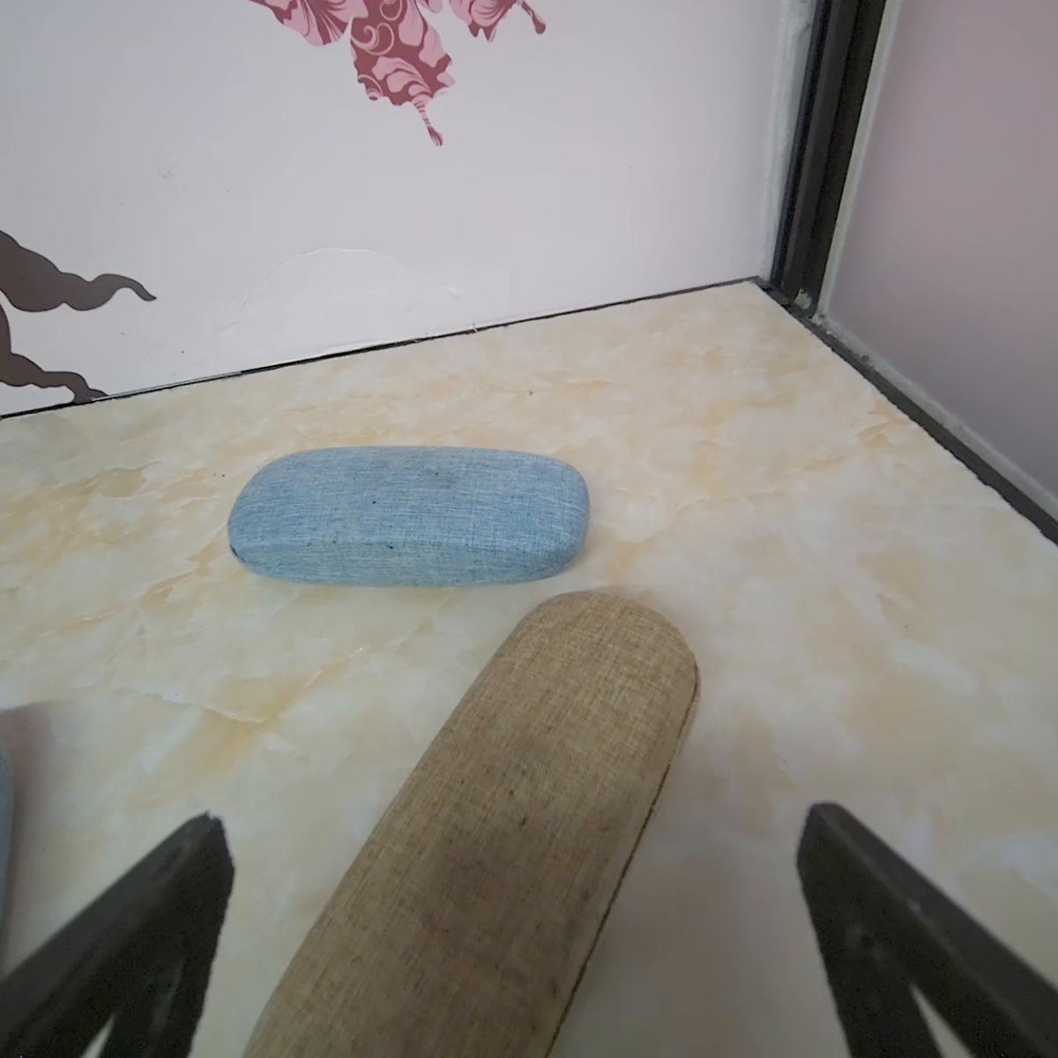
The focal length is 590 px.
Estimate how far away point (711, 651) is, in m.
0.232
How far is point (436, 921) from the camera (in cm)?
14.6
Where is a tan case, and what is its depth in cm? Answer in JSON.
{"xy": [561, 713], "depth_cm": 18.0}
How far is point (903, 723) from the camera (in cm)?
20.4
